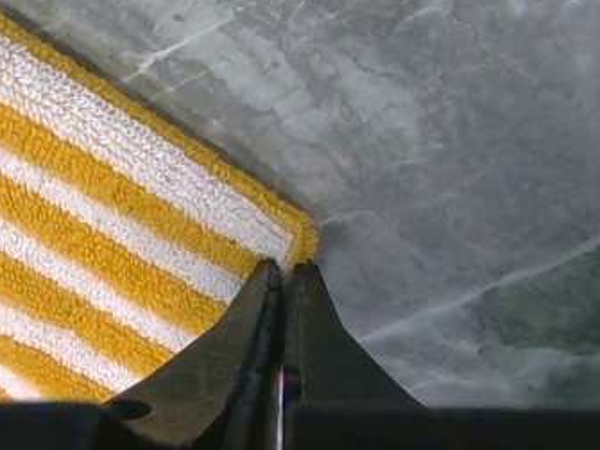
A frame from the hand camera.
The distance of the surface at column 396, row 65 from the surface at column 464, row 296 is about 6 cm.
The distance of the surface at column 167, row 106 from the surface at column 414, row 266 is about 6 cm.
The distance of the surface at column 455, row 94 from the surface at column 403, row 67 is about 1 cm.
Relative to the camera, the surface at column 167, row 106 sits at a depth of 13 cm.
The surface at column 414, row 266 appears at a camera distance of 15 cm.
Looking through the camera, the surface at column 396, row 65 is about 13 cm away.
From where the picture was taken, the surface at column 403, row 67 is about 13 cm away.
